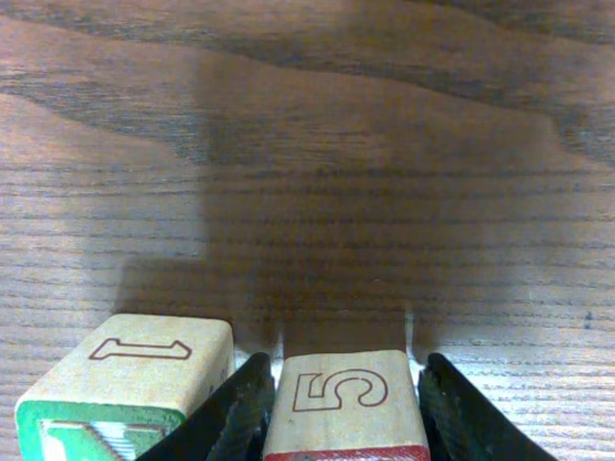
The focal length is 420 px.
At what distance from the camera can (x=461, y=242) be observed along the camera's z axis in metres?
0.090

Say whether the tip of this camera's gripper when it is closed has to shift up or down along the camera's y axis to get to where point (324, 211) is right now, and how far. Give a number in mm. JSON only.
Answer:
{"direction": "up", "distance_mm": 38}

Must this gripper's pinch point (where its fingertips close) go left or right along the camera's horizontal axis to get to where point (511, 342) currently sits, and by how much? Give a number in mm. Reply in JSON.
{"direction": "right", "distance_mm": 42}

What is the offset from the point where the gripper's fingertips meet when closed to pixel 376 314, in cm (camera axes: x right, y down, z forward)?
(0.9, -1.4, 0.2)

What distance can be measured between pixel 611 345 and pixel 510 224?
0.041 metres

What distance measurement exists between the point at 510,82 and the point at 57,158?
0.096 meters

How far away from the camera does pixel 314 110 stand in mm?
85

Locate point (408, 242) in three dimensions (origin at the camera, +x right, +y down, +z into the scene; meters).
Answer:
(0.023, 0.003, 0.091)

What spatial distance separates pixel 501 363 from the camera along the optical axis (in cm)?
9.8

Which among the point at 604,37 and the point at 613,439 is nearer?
the point at 604,37

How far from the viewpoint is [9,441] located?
0.383ft

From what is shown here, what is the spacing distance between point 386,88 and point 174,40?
43 millimetres

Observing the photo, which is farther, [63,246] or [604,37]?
[63,246]

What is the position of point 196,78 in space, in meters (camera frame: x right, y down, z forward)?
(-0.022, -0.031, 0.086)

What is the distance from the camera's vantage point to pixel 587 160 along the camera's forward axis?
0.272 ft

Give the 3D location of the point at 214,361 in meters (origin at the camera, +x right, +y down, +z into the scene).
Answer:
(-0.019, 0.027, 0.088)

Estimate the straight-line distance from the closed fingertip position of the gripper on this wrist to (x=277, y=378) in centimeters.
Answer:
1.6

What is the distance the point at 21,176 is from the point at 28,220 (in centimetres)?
1.0

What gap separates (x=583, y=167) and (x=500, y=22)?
0.114 ft

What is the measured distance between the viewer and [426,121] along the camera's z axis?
0.275ft

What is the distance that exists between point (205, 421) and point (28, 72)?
0.077 meters

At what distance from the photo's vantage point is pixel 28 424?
76 millimetres

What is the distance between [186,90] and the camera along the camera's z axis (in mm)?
87

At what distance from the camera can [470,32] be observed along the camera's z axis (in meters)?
0.078
